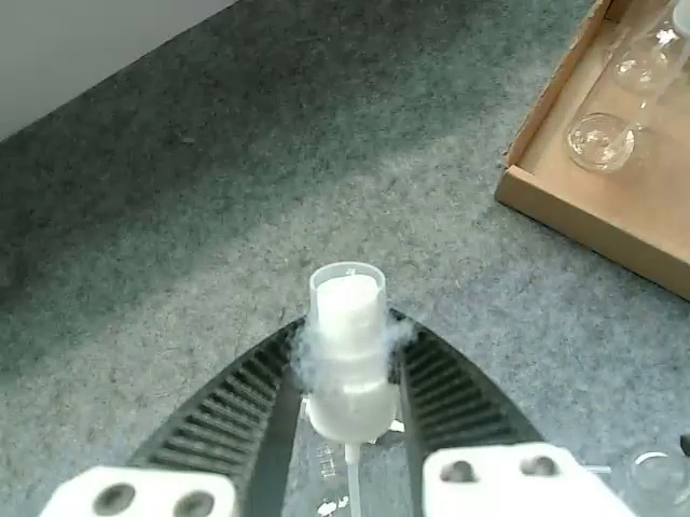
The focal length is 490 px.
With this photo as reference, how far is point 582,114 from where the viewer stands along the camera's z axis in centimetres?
29.7

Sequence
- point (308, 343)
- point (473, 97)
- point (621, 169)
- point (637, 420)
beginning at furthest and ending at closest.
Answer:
point (473, 97), point (621, 169), point (637, 420), point (308, 343)

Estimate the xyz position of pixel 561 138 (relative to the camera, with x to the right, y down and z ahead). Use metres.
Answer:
(0.131, -0.072, 0.296)

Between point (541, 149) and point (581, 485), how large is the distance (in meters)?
0.260

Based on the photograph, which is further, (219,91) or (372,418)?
(219,91)

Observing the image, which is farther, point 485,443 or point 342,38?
point 342,38

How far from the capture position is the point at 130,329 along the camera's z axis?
29.1 cm

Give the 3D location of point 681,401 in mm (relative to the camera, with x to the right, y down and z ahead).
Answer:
(176, 75, 253)

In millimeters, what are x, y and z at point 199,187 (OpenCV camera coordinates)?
(-92, -45, 311)

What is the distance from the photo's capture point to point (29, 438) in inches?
10.99

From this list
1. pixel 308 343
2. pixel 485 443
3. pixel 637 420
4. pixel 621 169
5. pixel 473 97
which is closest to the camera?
pixel 485 443

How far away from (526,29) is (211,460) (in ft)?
1.081

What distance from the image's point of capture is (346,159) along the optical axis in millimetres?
307

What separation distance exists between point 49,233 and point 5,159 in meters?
0.067

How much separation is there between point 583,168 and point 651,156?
40 mm

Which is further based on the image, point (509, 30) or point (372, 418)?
point (509, 30)

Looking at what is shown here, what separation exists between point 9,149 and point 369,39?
0.838 feet

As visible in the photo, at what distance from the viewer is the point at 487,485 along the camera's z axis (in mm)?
71

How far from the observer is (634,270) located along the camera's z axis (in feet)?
0.883

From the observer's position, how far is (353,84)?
1.050 feet

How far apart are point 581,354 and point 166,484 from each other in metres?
0.246

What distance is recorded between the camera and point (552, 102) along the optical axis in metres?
0.299

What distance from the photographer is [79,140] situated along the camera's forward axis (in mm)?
328
